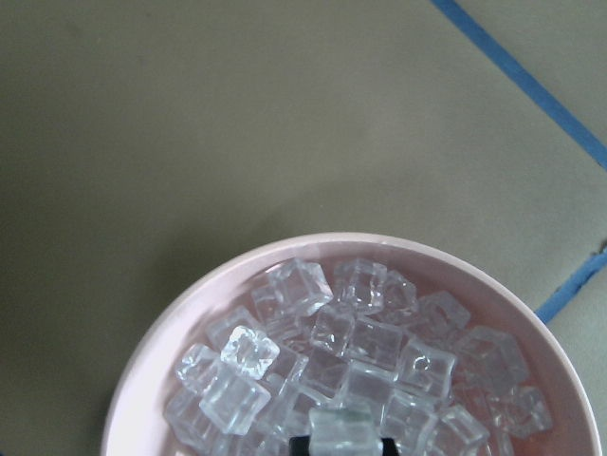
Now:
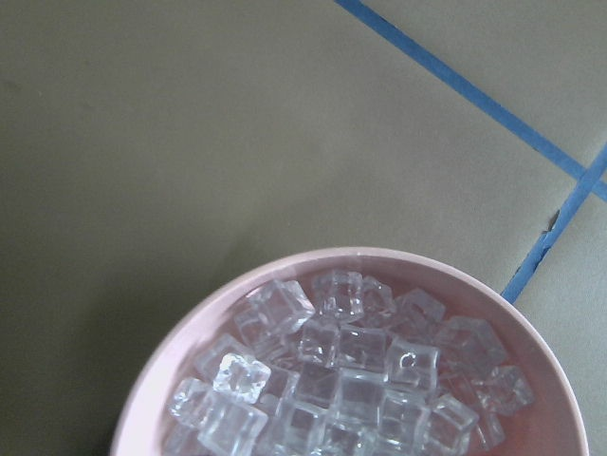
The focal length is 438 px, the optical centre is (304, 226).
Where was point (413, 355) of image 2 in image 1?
[428, 359]
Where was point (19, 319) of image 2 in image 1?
[50, 261]
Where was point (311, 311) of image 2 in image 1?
[329, 296]
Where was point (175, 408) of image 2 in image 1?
[182, 372]
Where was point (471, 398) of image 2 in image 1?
[485, 413]
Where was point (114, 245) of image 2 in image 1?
[147, 203]
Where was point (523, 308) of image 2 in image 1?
[556, 330]
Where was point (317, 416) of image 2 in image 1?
[320, 404]
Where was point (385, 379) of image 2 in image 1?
[395, 378]
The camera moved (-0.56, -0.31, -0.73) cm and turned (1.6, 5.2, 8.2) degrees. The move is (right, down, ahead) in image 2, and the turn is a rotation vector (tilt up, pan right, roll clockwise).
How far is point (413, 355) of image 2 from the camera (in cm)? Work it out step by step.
Same point in image 1: (428, 359)
Lens distortion: small
Corrected for the turn = (428, 359) rotated by (-1.6, -5.2, -8.2) degrees = (405, 353)
Disparity in x = 405 - 413 = -8 px, too small to triangulate
Depth ≈ 22.3 cm
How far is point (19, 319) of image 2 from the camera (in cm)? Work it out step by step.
Same point in image 1: (50, 261)
Lens distortion: small
Corrected for the turn = (50, 261) rotated by (-1.6, -5.2, -8.2) degrees = (2, 317)
Disparity in x = 2 - 19 = -17 px
Pixels from centre = 2 - 304 = -302 px
Depth = (focal length * move right - pixels from centre * move ahead) / disparity = (438 * (-0.56) - (-302) * (-0.73)) / (-17) = (-245.28 - 220.46) / (-17) = -465.74 / (-17) = 27.4 cm
